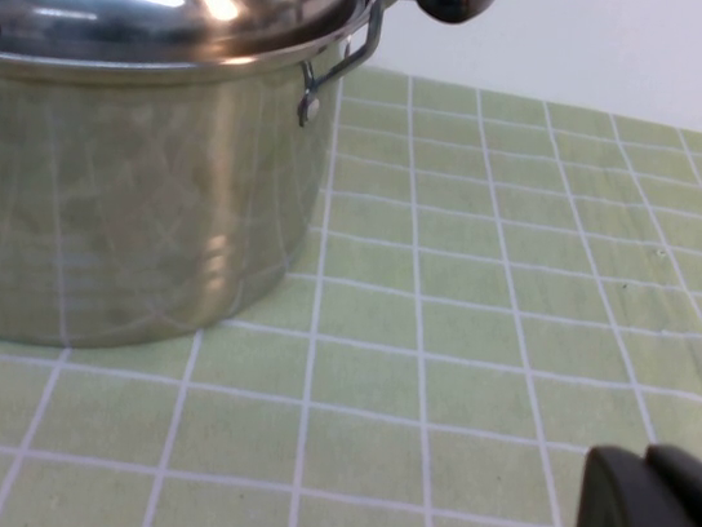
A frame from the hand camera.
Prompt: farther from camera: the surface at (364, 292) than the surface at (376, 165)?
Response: No

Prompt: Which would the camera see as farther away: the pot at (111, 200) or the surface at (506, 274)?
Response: The surface at (506, 274) is the more distant one.

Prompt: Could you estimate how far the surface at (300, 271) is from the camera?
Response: Roughly 396 millimeters from the viewpoint.

